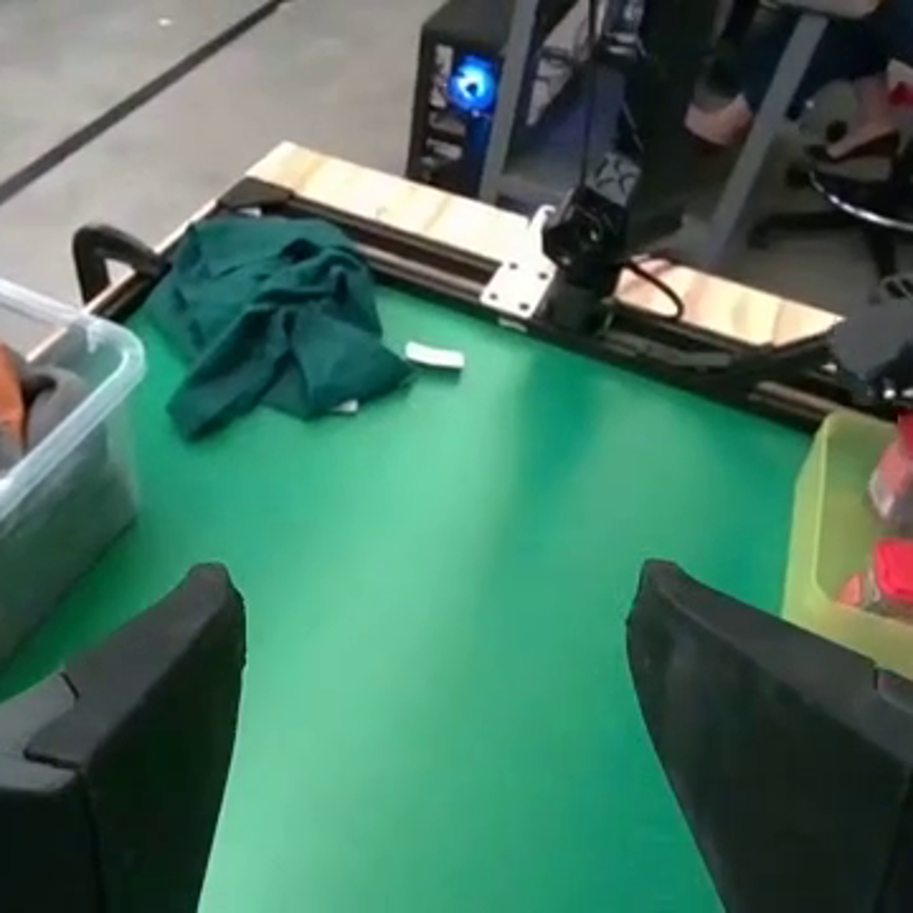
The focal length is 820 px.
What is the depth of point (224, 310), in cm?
70.7
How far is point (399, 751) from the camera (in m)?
0.501
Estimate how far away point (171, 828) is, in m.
0.077
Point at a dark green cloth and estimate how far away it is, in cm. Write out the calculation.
Pixel: (262, 308)
Edges: (169, 338), (375, 294)
Apparent size = √((375 - 169)² + (338 - 294)²) = 211 px
Actual size ≈ 18.6 cm
Distance from the camera = focal length · actual size / apparent size = 820 · 18.6 / 211 = 72.3 cm
